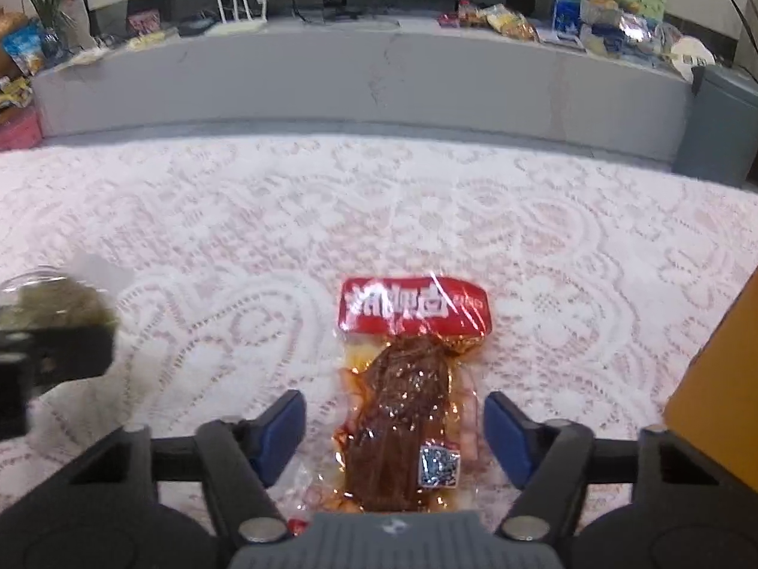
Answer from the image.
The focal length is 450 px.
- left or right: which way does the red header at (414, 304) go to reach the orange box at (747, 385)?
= right
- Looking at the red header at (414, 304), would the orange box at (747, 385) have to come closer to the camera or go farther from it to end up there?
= farther
